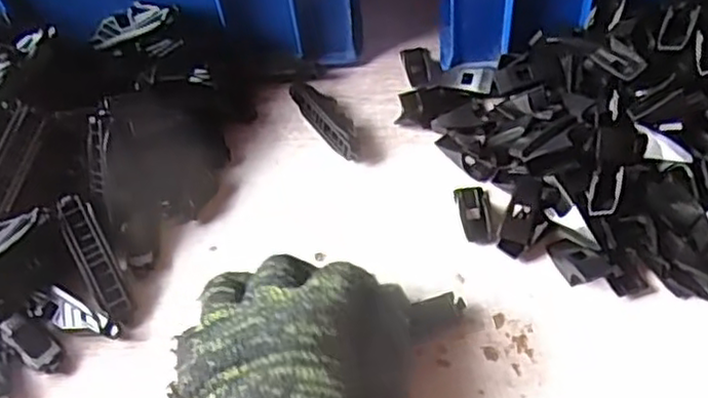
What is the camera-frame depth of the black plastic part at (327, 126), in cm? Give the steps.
Edges: (294, 82), (357, 157)
Physical size parallel to the image plane ≈ 6.6 cm
Size in pixels = √((357 - 294)² + (157 - 82)²) = 98 px
Focal length ≈ 720 px
Depth = focal length × physical size / size in pixels = 720 × 6.6 / 98 = 48.5 cm
